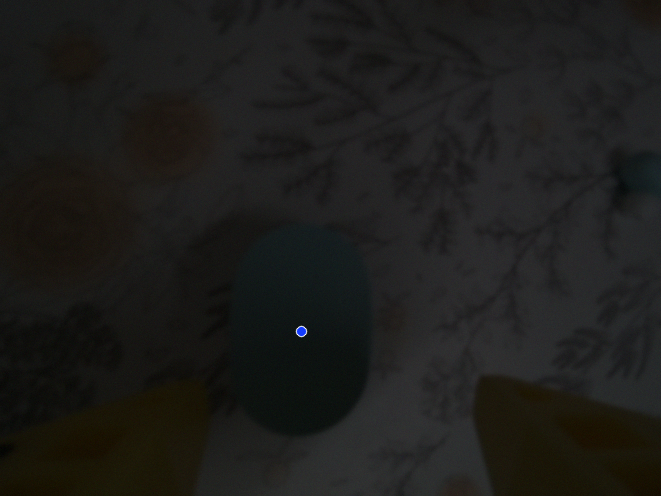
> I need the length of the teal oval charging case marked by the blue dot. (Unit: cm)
5.9
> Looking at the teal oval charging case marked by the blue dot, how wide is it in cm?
4.0
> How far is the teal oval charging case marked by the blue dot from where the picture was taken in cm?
11.2
